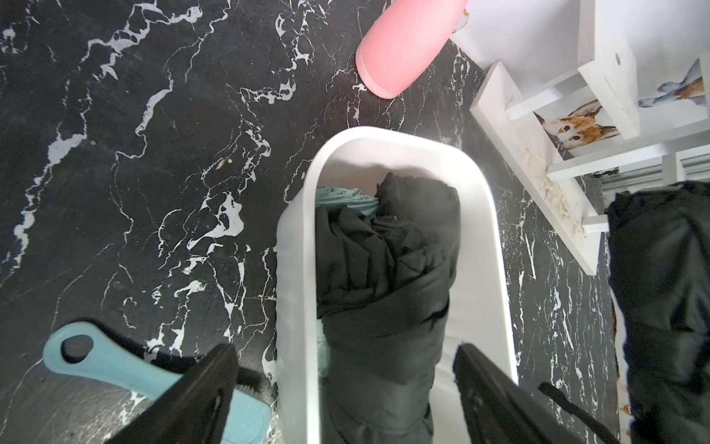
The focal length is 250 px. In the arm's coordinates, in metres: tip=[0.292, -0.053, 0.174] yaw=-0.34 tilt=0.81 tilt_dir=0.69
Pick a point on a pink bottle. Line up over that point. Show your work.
Pink bottle: pixel (405, 39)
Spot straight below the gripper: (320, 340)
Gap right in the picture ≈ 0.116 m
Gap up in the picture ≈ 0.260 m
Picture right, in the arm's axes = (cos(yaw), sin(yaw)) = (cos(-0.34), sin(-0.34)) = (0.943, -0.333)
Picture up, in the arm's axes = (-sin(yaw), cos(yaw)) = (0.333, 0.943)
Move = gap right * picture right + gap up * picture up = 0.116 * (0.943, -0.333) + 0.260 * (0.333, 0.943) = (0.196, 0.207) m
New position = tip + move = (0.292, -0.053) + (0.196, 0.207) = (0.488, 0.154) m
Distance to move = sqrt(0.196^2 + 0.207^2) = 0.285 m
Lined up before moving (within 0.02 m)? 0.285 >= 0.02, so no
